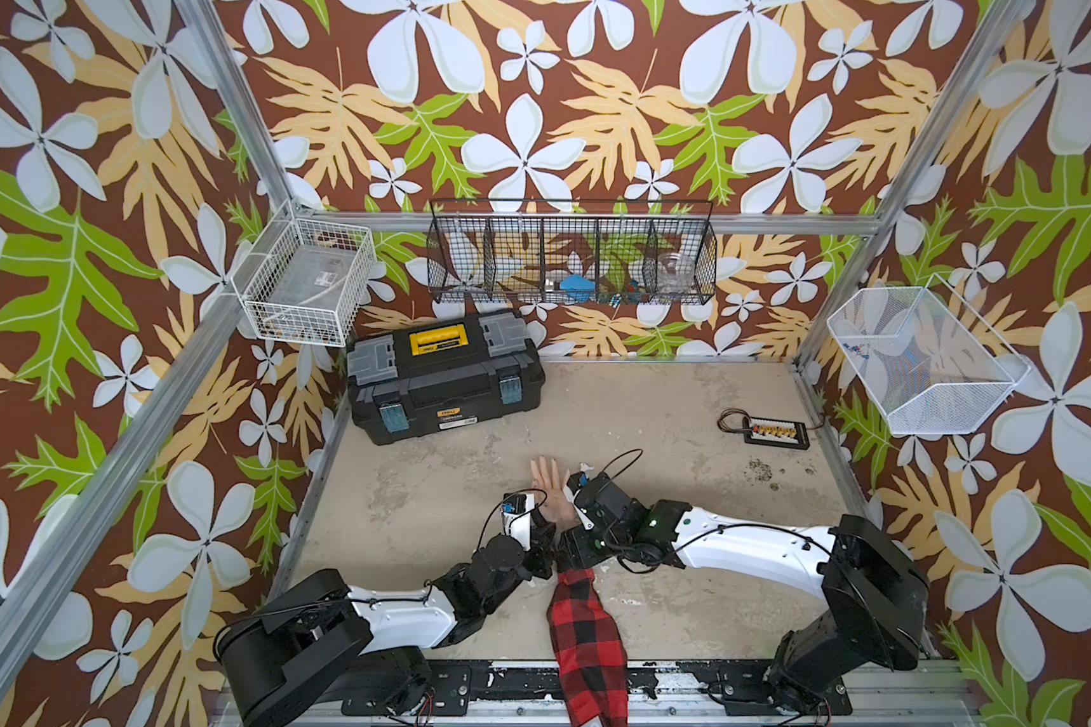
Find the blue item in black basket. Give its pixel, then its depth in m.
(579, 289), 0.958 m
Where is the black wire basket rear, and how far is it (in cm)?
(501, 252), 99.5 cm
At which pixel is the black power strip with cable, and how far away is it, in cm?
(776, 433), 107.0 cm
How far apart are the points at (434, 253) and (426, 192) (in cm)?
12.7
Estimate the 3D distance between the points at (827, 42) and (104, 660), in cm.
131.5
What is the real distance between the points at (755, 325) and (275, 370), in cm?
110.3
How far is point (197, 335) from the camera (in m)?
0.69
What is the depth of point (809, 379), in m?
1.25
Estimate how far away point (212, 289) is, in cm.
74.0
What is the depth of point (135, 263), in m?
0.60
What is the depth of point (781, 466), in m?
1.03
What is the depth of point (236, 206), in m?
0.80
